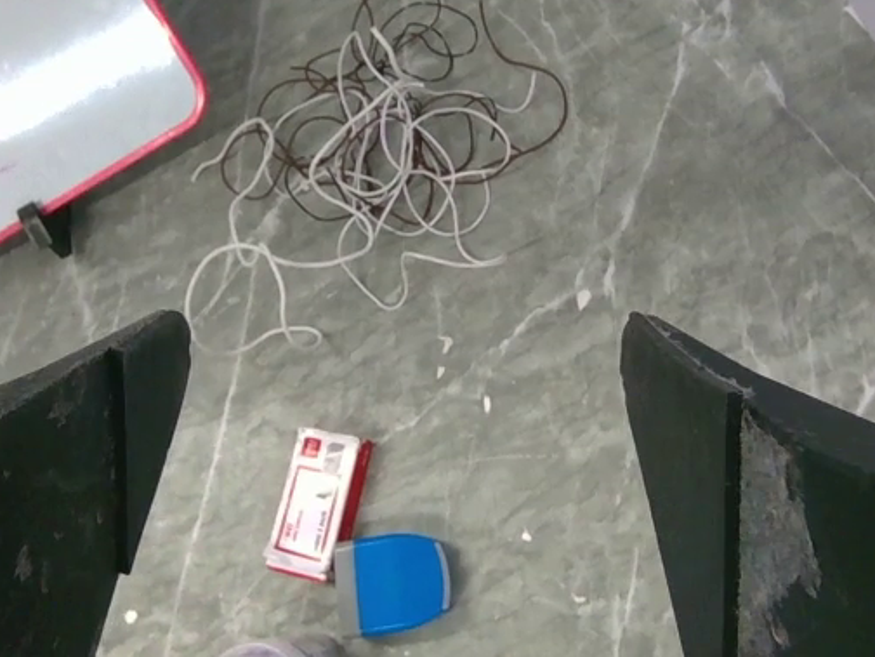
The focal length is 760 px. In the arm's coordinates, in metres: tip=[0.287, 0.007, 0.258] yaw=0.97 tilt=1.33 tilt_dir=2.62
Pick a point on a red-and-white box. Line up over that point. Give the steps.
Red-and-white box: pixel (323, 478)
Spot straight below the gripper: (573, 488)
Gap right in the picture ~ -0.126 m
Gap up in the picture ~ 0.007 m
Picture right, in the arm's axes = (cos(yaw), sin(yaw)) = (cos(0.97), sin(0.97)) = (0.565, 0.825)
Picture up, in the arm's axes = (-sin(yaw), cos(yaw)) = (-0.825, 0.565)
Move = gap right * picture right + gap up * picture up = -0.126 * (0.565, 0.825) + 0.007 * (-0.825, 0.565) = (-0.077, -0.100) m
Target = tip + move = (0.287, 0.007) + (-0.077, -0.100) = (0.210, -0.093) m
Length of the move = sqrt((-0.077)**2 + (-0.100)**2) = 0.126 m
Lined up before moving (within 0.02 m)? 0.126 >= 0.02, so no
